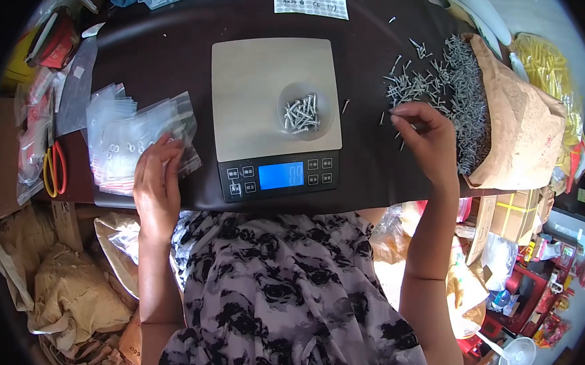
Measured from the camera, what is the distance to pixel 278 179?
276mm

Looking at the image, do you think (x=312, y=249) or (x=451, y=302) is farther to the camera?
(x=451, y=302)

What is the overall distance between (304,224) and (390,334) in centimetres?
25.1

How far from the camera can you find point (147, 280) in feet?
0.706

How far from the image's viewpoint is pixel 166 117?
24.4 centimetres

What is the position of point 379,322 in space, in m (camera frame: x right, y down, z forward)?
(0.102, 0.166, 0.189)

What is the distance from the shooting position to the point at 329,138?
0.857 feet

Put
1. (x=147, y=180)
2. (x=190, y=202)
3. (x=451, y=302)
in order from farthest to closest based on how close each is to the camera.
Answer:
(x=451, y=302) → (x=190, y=202) → (x=147, y=180)

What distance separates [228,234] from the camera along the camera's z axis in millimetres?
351

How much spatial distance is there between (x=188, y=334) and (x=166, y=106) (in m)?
0.301

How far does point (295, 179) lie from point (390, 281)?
0.398 metres

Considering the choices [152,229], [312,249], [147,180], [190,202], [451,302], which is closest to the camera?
[147,180]

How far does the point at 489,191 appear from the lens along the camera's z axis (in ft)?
1.311

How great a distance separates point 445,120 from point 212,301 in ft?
1.190

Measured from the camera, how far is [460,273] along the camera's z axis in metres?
0.519

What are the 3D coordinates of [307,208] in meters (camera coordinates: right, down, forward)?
(0.023, 0.039, 0.307)

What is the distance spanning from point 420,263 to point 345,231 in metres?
0.155

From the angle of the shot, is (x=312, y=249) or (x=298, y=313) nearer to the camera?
(x=298, y=313)

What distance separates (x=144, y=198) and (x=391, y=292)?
0.527 m

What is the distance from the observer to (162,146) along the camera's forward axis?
0.747 feet

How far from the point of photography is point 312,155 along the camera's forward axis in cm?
27.2

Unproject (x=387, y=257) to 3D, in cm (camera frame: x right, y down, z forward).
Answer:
(27.5, 21.8, 53.3)

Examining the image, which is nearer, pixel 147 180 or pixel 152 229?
pixel 147 180
